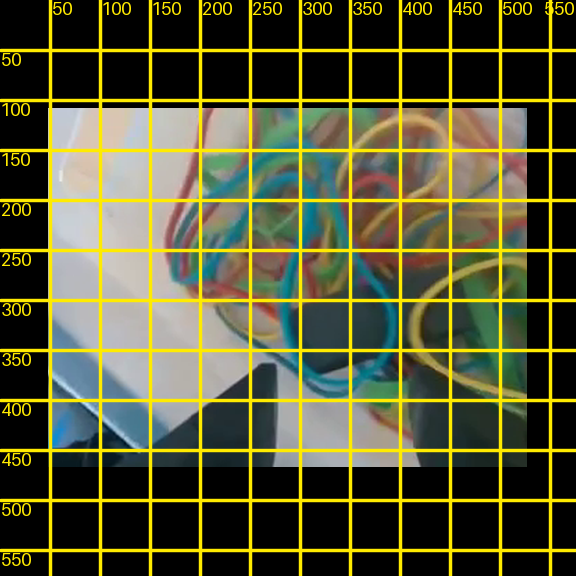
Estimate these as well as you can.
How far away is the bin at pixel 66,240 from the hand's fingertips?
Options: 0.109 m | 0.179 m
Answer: 0.179 m
